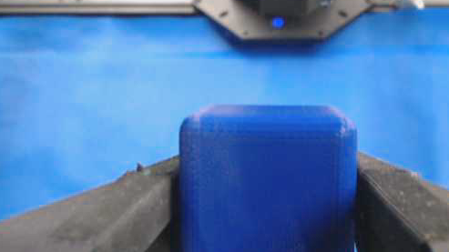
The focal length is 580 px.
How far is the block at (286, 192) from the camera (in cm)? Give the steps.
Actual size: about 4.2 cm
Endpoints: (177, 191), (355, 194)
Size in pixels = sqrt((355 - 177)^2 + (194 - 191)^2) = 178 px
Depth = focal length * actual size / size in pixels = 580 * 4.2 / 178 = 13.7 cm
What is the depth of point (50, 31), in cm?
63.2
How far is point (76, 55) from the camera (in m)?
0.619
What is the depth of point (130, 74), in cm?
60.3
